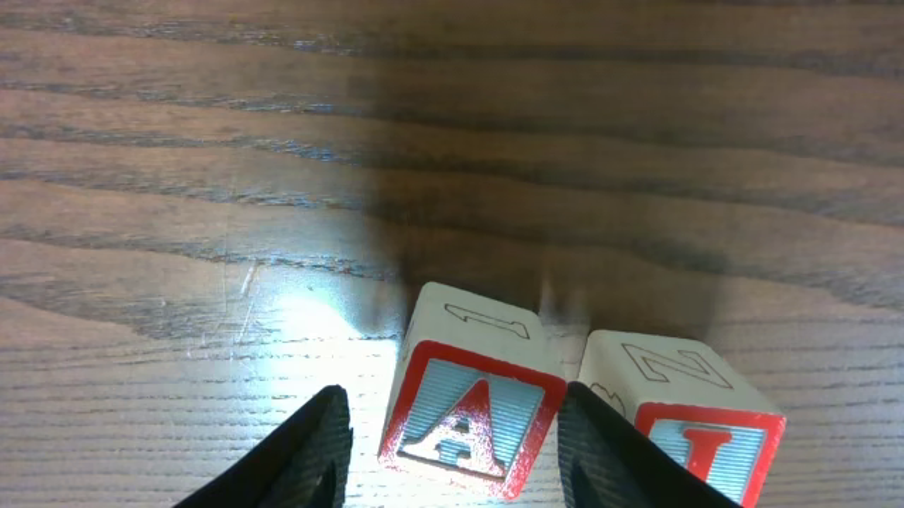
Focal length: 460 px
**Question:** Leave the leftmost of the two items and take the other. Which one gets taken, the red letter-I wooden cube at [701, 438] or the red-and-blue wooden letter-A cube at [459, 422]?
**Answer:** The red letter-I wooden cube.

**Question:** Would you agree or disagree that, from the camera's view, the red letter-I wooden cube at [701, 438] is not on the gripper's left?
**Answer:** Agree.

